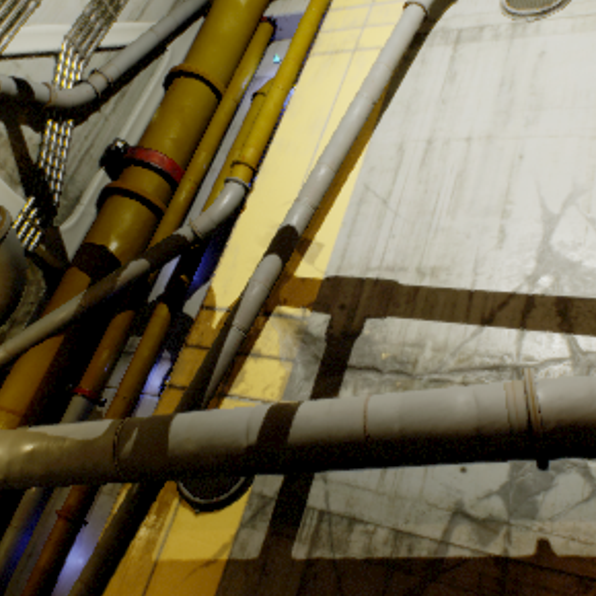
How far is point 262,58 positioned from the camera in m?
10.1

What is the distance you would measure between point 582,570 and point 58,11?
8.02 m

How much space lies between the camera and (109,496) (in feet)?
22.3

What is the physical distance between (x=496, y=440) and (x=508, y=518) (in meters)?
1.15

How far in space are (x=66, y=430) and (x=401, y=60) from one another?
587cm

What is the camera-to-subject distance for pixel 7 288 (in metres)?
7.23

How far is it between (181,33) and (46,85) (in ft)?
10.2

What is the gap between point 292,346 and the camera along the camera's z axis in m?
6.44

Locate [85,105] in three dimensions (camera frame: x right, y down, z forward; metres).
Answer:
(-2.64, -2.39, 8.04)

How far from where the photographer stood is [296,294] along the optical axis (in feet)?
22.2

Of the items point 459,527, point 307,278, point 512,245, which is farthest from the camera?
point 307,278

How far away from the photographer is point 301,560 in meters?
5.31

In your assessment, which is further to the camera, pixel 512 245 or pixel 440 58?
pixel 440 58

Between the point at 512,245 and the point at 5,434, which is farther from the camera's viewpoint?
the point at 512,245

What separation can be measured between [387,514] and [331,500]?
483 millimetres

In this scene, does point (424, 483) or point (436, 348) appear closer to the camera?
point (424, 483)

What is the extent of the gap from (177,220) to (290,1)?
412 centimetres

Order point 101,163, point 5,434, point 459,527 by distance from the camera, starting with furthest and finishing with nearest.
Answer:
point 101,163 → point 5,434 → point 459,527

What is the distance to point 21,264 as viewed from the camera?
7.20 meters

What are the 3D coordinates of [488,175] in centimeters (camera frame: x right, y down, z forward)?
(194, -126, 671)

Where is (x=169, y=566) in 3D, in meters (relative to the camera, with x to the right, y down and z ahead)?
(-1.10, 2.29, 5.68)

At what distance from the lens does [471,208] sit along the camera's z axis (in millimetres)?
6566

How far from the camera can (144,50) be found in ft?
28.9
